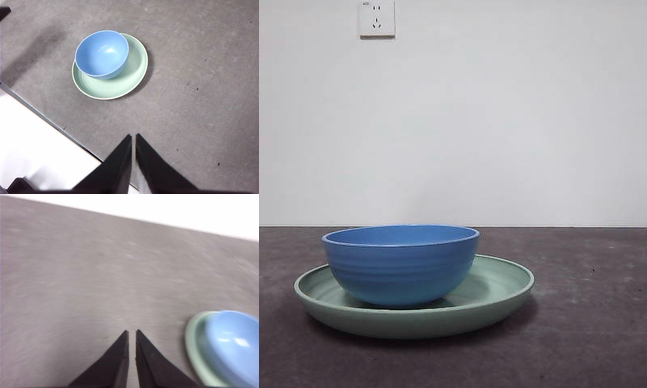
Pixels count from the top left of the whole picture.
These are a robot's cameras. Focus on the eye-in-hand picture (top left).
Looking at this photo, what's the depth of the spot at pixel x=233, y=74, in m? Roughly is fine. 0.43 m
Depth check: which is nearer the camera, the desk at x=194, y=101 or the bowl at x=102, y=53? the desk
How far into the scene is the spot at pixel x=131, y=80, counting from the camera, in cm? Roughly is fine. 46 cm
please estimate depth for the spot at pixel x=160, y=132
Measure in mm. 402 mm
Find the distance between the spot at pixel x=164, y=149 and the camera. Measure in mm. 387 mm
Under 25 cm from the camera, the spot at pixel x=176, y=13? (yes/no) no
